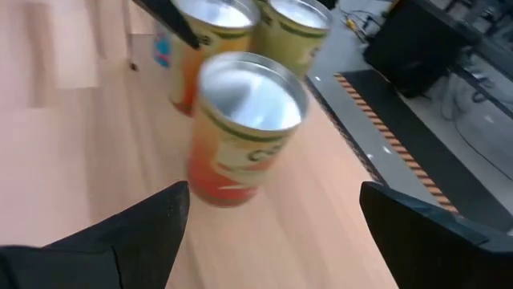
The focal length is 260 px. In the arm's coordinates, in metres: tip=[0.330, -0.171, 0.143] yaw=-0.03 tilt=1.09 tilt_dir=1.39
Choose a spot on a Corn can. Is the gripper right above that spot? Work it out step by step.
Corn can: at (252, 105)
Spot straight below the gripper: (229, 263)
Gap right in the picture ≈ -0.010 m (as if seen from straight overhead; perspective puts the point's pixel right of the landing spot)
Gap up in the picture ≈ 0.066 m
Picture right, in the arm's axes = (cos(yaw), sin(yaw)) = (cos(-0.03), sin(-0.03)) = (1.000, -0.030)
Picture up, in the arm's axes = (-sin(yaw), cos(yaw)) = (0.030, 1.000)
Move = gap right × picture right + gap up × picture up = -0.010 × (1.000, -0.030) + 0.066 × (0.030, 1.000) = (-0.008, 0.066) m
Target = tip + move = (0.330, -0.171) + (-0.008, 0.066) = (0.322, -0.105) m
Distance to move = √((-0.008)² + 0.066²) = 0.066 m
Lined up (within 0.02 m)? 0.066 ≥ 0.02, so no
